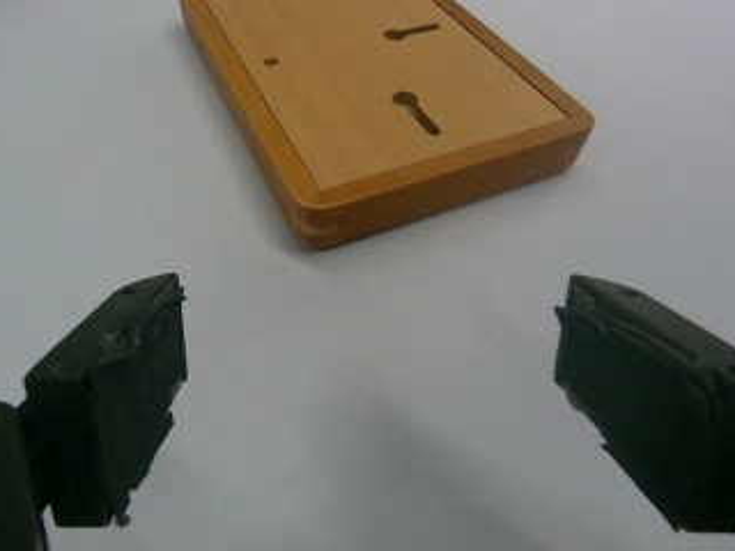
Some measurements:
Need to know the nearer one: the surface at (x=671, y=343) or the surface at (x=97, y=219). Answer in a sentence.
Looking at the surface at (x=671, y=343) and the surface at (x=97, y=219), what sits nearer the lens is the surface at (x=671, y=343).

Could you work out the distance between the surface at (x=97, y=219) and the flat rectangular wooden board at (x=382, y=104)? [cm] No need to be exact. Answer in a sentence.
Measured point to point, the surface at (x=97, y=219) and the flat rectangular wooden board at (x=382, y=104) are 11 cm apart.

Which object lies further away from the lens, the flat rectangular wooden board at (x=382, y=104) or the surface at (x=655, y=432)? Answer in a sentence.
Of the flat rectangular wooden board at (x=382, y=104) and the surface at (x=655, y=432), the camera is farther from the flat rectangular wooden board at (x=382, y=104).

How far does the camera sit from the surface at (x=329, y=338)? [cm] No need to be exact. Answer in a sentence.
The distance between the camera and the surface at (x=329, y=338) comes out to 15 cm.

